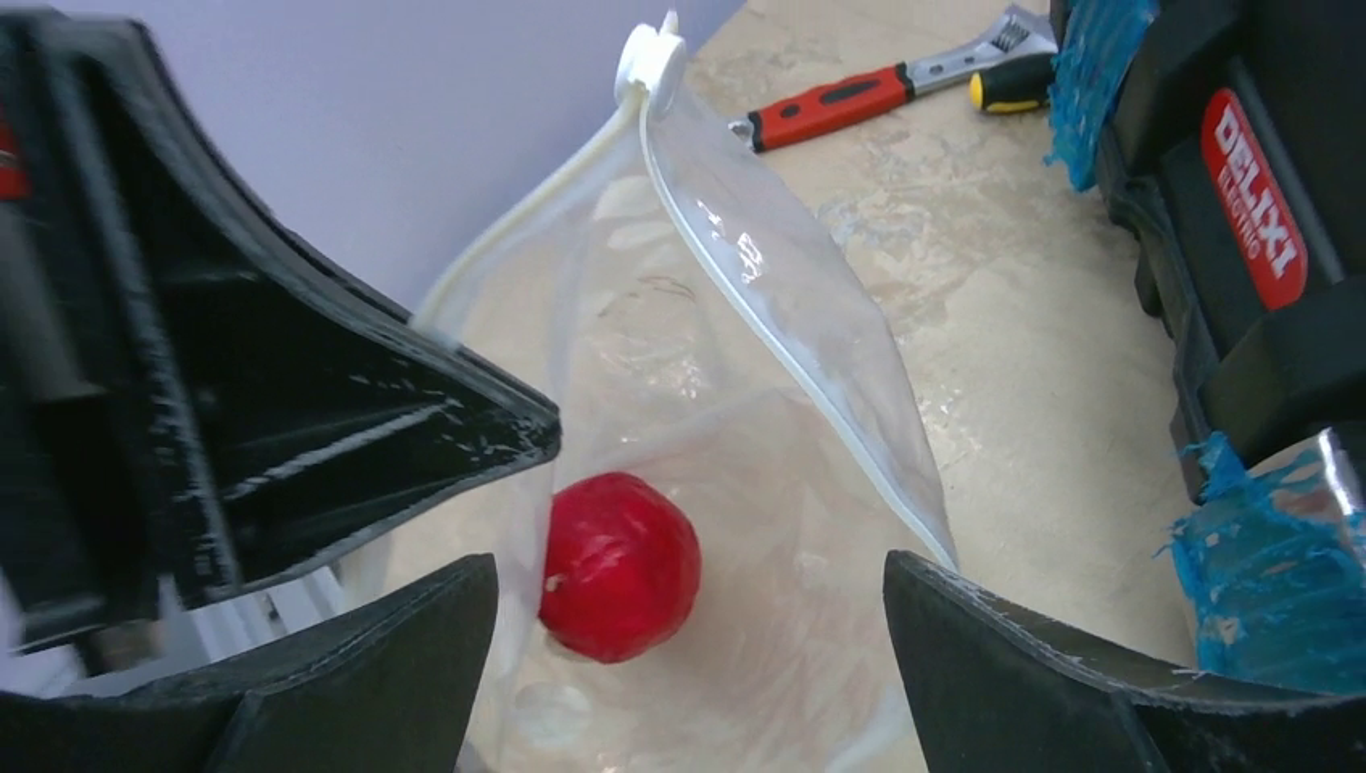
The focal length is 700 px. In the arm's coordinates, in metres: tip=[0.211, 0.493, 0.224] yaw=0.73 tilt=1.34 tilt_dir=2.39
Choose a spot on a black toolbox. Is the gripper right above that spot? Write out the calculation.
Black toolbox: pixel (1231, 161)
Where the gripper would land: (846, 715)
Error right in the image ≈ 0.162 m
Error up in the image ≈ 0.125 m
Image right, in the arm's axes = (cos(yaw), sin(yaw)) = (cos(0.73), sin(0.73)) = (0.745, 0.667)
Image up, in the arm's axes = (-sin(yaw), cos(yaw)) = (-0.667, 0.745)
Move = error right * image right + error up * image up = 0.162 * (0.745, 0.667) + 0.125 * (-0.667, 0.745) = (0.037, 0.201) m
New position = tip + move = (0.211, 0.493) + (0.037, 0.201) = (0.248, 0.694) m
Length of the move = sqrt(0.037^2 + 0.201^2) = 0.204 m
Lined up (within 0.02 m)? 0.204 >= 0.02, so no
